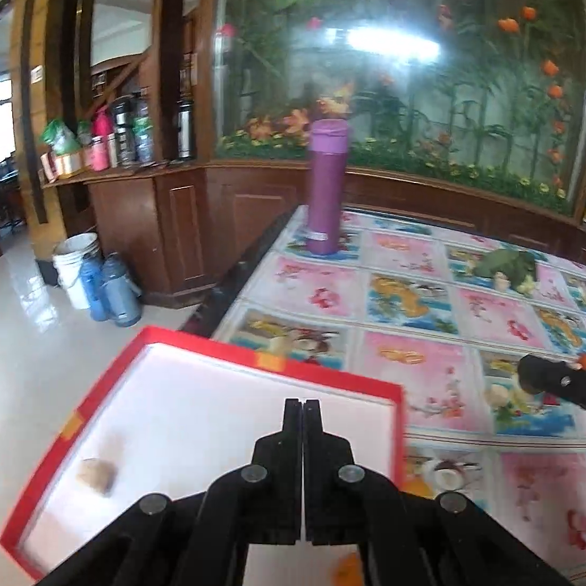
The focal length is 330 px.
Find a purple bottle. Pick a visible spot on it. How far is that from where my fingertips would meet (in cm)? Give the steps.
Where the fingertips would meet: at (301, 408), depth ~ 13.1 cm
Purple bottle: at (329, 187), depth ~ 47.7 cm
Ahead = object depth - fingertip depth = 47.7 - 13.1 = 34.6 cm
Right of the fingertips ~ 4.3 cm
Down from the fingertips ~ -24.4 cm
Total distance = sqrt(ahead**2 + right**2 + down**2) = sqrt(34.6**2 + 4.3**2 + (-24.4)**2) = 42.6 cm
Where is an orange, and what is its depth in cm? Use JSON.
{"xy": [348, 580], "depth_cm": 15.0}
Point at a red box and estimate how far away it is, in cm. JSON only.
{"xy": [316, 373], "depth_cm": 29.3}
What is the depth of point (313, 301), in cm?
43.2
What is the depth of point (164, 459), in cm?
22.6
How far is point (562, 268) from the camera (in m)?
0.552
